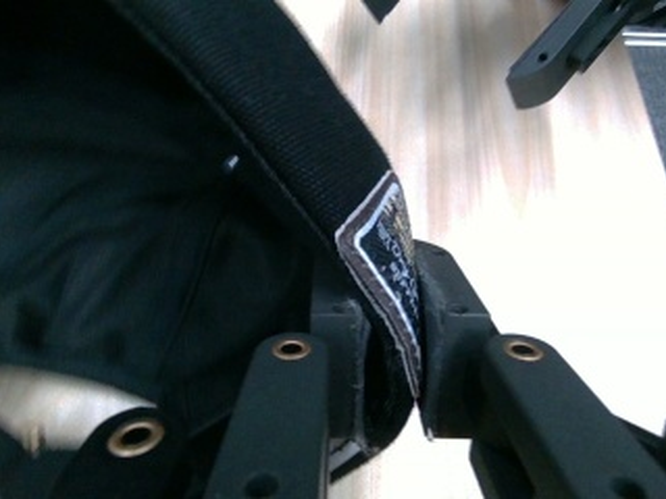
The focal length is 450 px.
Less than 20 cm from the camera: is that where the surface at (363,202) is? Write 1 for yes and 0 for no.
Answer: 1
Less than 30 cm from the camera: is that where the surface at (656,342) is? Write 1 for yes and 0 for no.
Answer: 1
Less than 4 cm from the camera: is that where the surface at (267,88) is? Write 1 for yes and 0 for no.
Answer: 0
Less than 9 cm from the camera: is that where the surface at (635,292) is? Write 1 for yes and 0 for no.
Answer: 0
